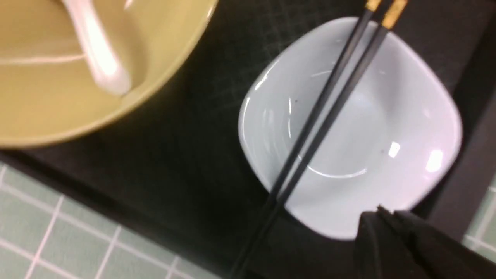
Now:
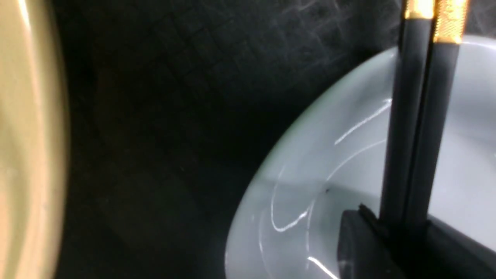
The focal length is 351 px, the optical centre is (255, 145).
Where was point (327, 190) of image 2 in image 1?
[296, 100]
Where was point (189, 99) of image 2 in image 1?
[230, 37]
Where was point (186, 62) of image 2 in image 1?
[234, 17]
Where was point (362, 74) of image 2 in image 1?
[324, 31]
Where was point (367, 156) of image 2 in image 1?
[320, 82]
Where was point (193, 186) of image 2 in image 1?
[220, 88]
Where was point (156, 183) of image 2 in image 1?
[199, 82]
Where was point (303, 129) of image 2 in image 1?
[292, 54]
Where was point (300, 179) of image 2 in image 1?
[284, 84]
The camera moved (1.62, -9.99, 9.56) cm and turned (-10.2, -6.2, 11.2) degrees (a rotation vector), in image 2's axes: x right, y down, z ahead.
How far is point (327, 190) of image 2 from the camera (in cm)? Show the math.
In image 1: (296, 100)
Lens distortion: small
With the camera's turn undone = (296, 100) rotated by (10.2, 6.2, -11.2) degrees = (321, 22)
Shift in y = 22 - 190 = -168 px
Pixels from centre = 22 - 145 = -123 px
Depth = (focal length * move down - pixels from centre * move ahead) / shift = (351 * (-9.99) - (-123) * 9.56) / (-168) = (-3506.49 - (-1175.88)) / (-168) = -2330.61 / (-168) = 13.9 cm
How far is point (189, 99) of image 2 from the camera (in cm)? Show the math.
In image 1: (230, 37)
Lens distortion: small
With the camera's turn undone = (230, 37) rotated by (10.2, 6.2, -11.2) degrees = (239, -31)
Shift in y = -31 - 99 = -130 px
Pixels from centre = -31 - 145 = -176 px
Depth = (focal length * move down - pixels from centre * move ahead) / shift = (351 * (-9.99) - (-176) * 9.56) / (-130) = (-3506.49 - (-1682.56)) / (-130) = -1823.93 / (-130) = 14.0 cm
